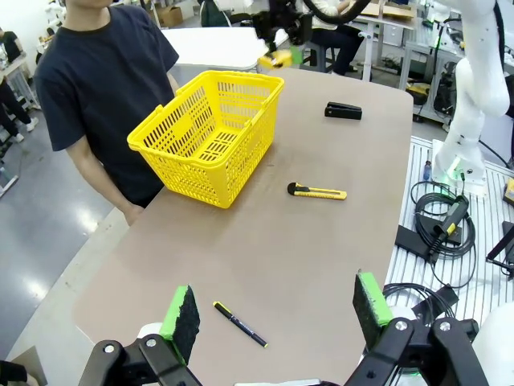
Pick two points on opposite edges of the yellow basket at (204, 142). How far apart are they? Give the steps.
Real span ~ 27.5 cm
Opposite edges: (173, 99), (261, 157)
Span in the image = sqrt((261 - 173)**2 + (157 - 99)**2) = 105 px
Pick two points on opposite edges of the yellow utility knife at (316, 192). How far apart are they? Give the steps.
Real span ~ 14.4 cm
Opposite edges: (287, 187), (346, 198)
Span in the image = sqrt((346 - 287)**2 + (198 - 187)**2) = 60 px
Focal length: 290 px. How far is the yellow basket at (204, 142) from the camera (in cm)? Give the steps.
Depth = focal length * real span / span in the image = 290 * 27.5 / 105 = 76.0 cm
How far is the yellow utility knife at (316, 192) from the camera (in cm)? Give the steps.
Depth = focal length * real span / span in the image = 290 * 14.4 / 60 = 69.6 cm
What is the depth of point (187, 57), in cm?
138.5
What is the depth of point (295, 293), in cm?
54.4
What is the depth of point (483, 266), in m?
0.645
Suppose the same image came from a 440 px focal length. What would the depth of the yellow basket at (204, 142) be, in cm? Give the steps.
Depth = focal length * real span / span in the image = 440 * 27.5 / 105 = 115.2 cm
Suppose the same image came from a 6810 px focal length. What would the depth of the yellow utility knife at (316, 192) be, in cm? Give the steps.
Depth = focal length * real span / span in the image = 6810 * 14.4 / 60 = 1634.4 cm
